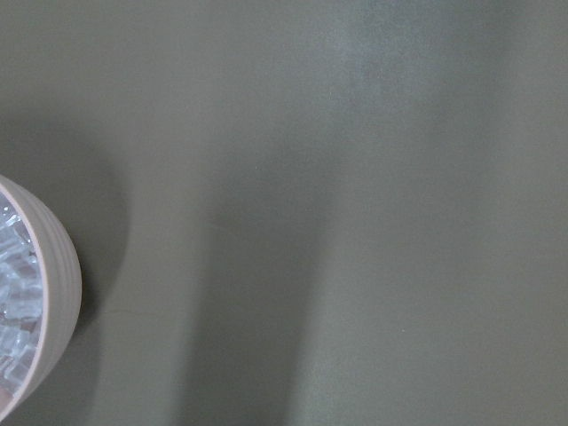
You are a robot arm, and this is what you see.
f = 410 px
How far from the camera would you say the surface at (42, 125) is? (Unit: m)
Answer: 0.368 metres.
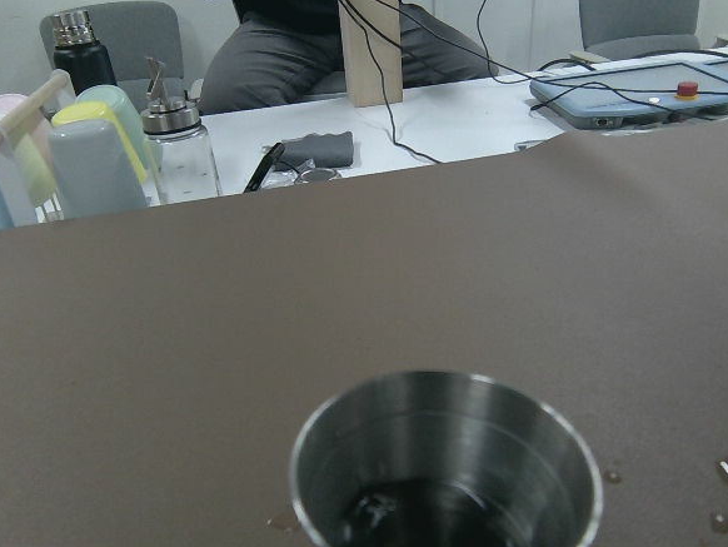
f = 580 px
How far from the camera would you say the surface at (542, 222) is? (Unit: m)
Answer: 0.418 metres.
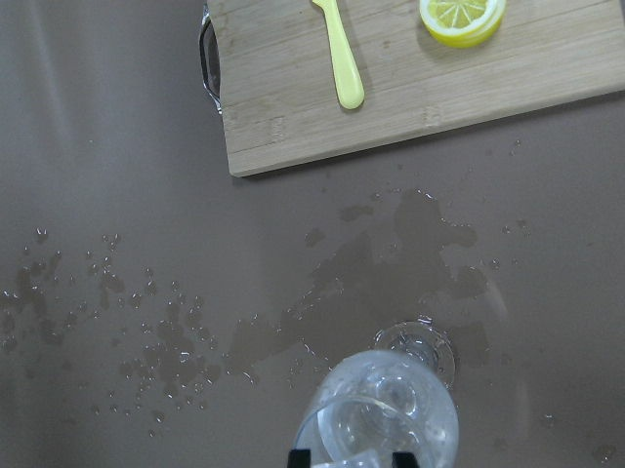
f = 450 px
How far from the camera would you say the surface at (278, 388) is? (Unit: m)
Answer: 0.412 metres.
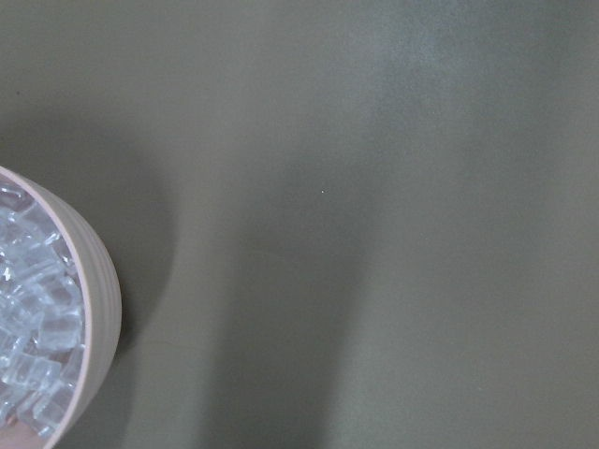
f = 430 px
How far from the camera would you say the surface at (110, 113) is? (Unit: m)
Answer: 0.346 metres.
